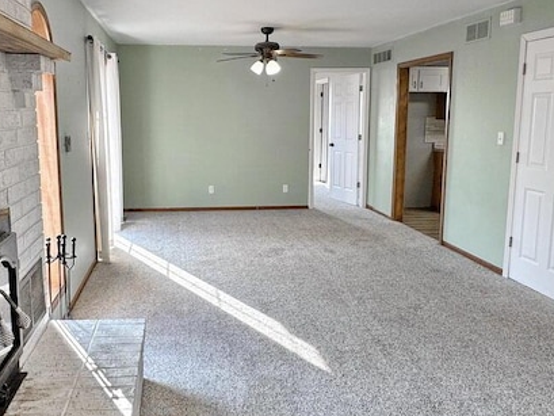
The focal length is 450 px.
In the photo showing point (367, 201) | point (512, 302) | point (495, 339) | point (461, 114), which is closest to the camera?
point (495, 339)

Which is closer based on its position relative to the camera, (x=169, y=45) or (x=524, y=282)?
(x=524, y=282)

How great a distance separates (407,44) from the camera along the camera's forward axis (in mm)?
5608

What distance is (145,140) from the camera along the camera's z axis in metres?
6.07

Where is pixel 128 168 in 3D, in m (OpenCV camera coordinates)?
(-2.12, -0.56, 6.10)

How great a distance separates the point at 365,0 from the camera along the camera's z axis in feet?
12.3

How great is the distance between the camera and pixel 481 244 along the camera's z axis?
455cm

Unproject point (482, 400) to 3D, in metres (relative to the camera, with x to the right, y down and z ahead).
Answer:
(1.00, 0.94, 2.47)

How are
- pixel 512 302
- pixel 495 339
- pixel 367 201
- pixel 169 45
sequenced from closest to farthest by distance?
pixel 495 339 < pixel 512 302 < pixel 169 45 < pixel 367 201

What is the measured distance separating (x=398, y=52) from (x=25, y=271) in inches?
207

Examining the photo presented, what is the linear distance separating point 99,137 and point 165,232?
5.44 feet

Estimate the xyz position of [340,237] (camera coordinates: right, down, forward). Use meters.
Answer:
(0.70, 0.32, 5.33)

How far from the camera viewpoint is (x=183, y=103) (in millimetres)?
6077

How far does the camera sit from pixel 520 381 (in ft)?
8.71

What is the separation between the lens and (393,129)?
604cm

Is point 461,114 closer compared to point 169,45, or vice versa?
point 461,114

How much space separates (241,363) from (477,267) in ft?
9.03

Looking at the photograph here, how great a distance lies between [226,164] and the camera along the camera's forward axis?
6403 mm

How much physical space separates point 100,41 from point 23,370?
3580mm

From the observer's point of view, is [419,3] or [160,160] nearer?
[419,3]

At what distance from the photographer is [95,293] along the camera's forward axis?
3.46 m

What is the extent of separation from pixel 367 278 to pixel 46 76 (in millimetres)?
3021

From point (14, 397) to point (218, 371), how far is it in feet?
3.67
